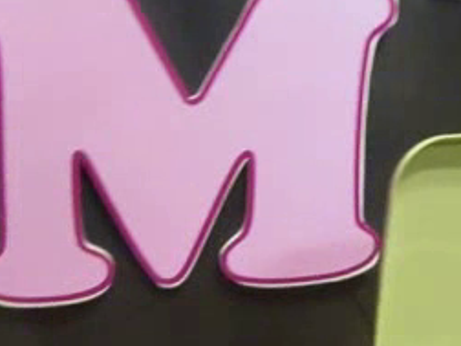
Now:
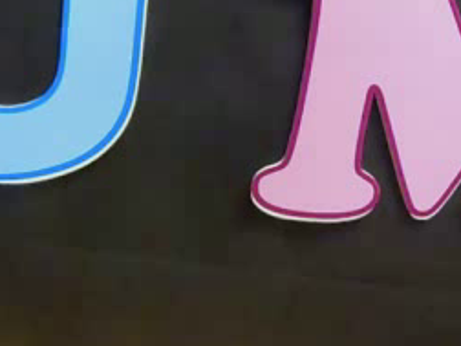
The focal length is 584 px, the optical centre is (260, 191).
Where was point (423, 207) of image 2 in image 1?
[169, 274]
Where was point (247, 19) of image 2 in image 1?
out of view
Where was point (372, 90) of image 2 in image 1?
[77, 157]
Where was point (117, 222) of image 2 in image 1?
out of view
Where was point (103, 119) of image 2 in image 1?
out of view
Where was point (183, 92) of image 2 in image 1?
out of view
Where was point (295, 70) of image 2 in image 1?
out of view
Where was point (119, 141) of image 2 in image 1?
out of view
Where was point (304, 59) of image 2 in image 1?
out of view
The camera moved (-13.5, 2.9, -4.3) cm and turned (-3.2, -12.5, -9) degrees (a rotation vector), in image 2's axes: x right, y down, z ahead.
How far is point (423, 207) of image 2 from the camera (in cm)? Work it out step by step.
In image 1: (169, 274)
Lens distortion: too large to triangulate
Depth by eye ~ 53.8 cm
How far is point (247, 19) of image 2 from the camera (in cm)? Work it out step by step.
In image 1: out of view, so can't triangulate
Depth by eye ~ 47.4 cm
